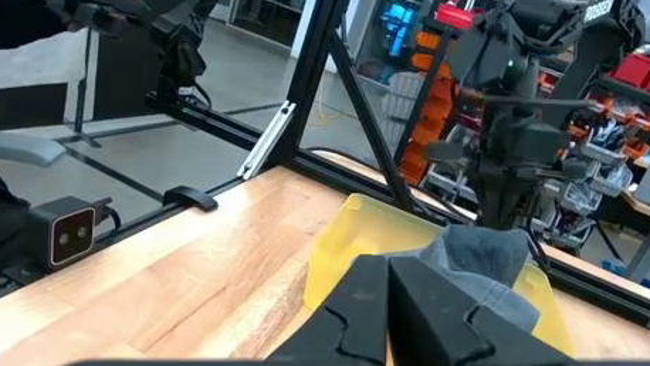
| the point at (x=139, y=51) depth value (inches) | 91 |
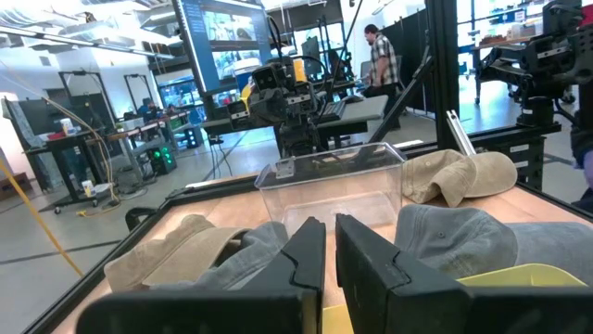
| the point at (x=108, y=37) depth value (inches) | 179 |
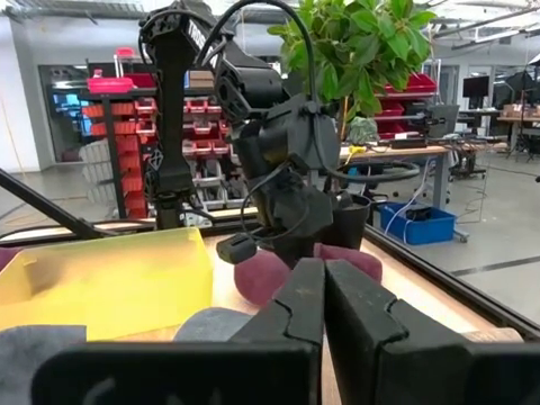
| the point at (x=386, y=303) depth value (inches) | 3 |
